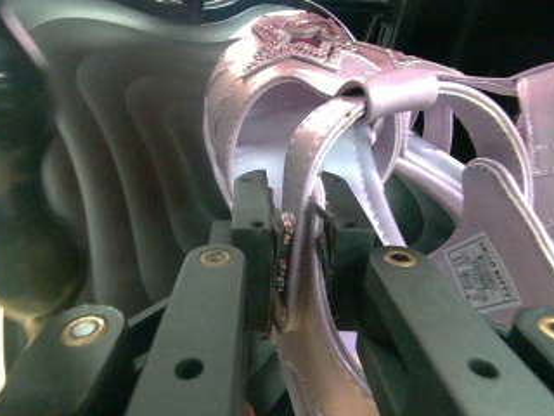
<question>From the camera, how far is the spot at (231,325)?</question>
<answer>5.9cm.</answer>
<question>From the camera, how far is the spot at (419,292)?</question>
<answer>6.8cm.</answer>
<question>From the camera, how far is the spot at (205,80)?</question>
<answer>23.9cm.</answer>
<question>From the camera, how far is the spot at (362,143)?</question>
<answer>14.7cm.</answer>
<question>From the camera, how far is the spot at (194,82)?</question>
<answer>23.5cm.</answer>
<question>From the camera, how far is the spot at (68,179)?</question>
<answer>16.9cm.</answer>
